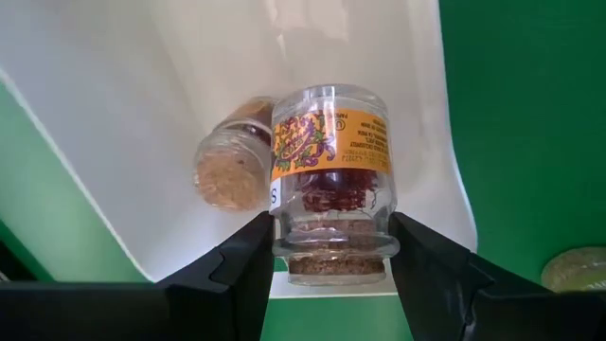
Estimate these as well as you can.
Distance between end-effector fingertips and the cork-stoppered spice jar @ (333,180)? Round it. 3 cm.
